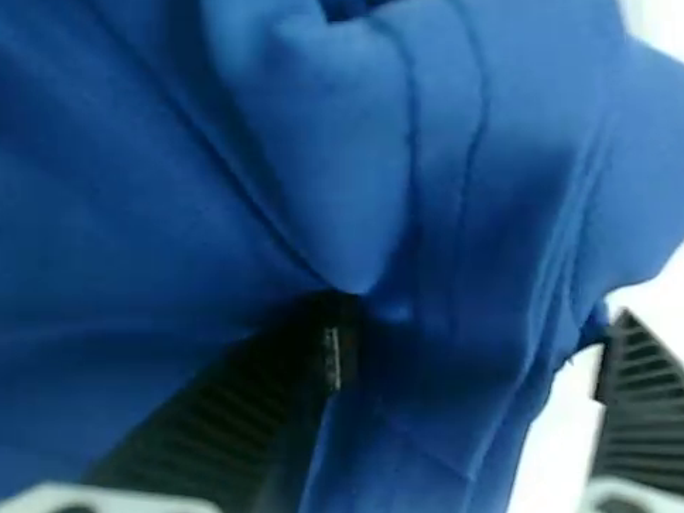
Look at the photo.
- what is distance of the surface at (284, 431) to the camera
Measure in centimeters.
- 9.7 centimeters
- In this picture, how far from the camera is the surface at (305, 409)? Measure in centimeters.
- 10.8 centimeters
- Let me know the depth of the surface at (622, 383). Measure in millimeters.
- 100 millimeters
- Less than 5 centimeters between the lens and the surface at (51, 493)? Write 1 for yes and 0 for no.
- 0
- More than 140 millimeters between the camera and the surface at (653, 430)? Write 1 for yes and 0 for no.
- 0
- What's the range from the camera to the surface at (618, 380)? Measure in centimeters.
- 10.1 centimeters
